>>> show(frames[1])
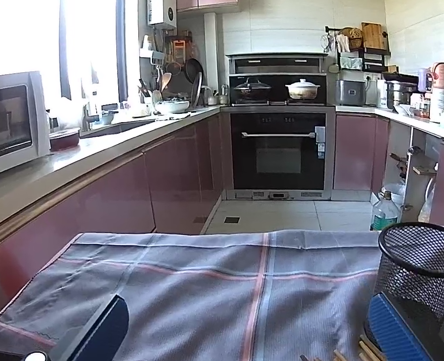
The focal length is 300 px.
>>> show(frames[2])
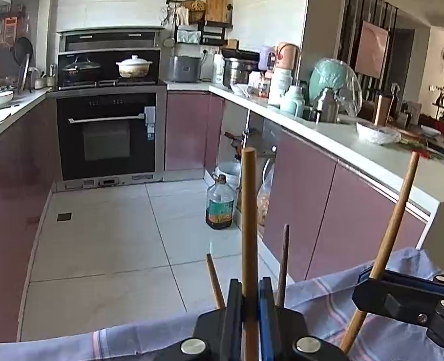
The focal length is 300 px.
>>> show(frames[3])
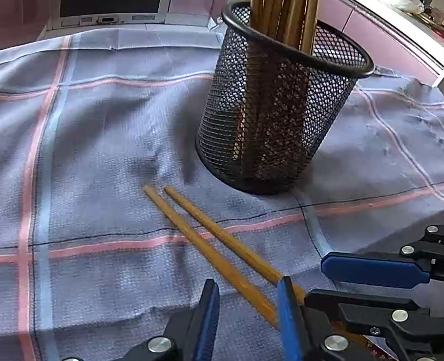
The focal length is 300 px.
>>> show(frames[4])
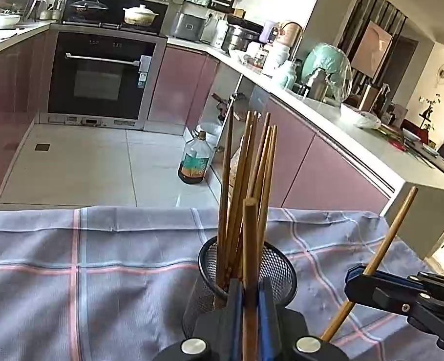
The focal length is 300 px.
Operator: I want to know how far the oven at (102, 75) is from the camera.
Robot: 2.10 meters.
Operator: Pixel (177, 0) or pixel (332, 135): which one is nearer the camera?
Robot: Pixel (332, 135).
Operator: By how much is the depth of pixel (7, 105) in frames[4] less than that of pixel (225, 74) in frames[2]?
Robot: 0.89 meters.
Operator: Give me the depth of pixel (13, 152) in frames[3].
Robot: 0.16 meters.
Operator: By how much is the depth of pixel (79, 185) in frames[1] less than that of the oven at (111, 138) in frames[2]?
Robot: 1.52 meters.
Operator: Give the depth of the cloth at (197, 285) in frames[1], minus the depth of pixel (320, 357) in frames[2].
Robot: 0.26 meters.
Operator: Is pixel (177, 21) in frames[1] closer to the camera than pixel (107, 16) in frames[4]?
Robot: No.
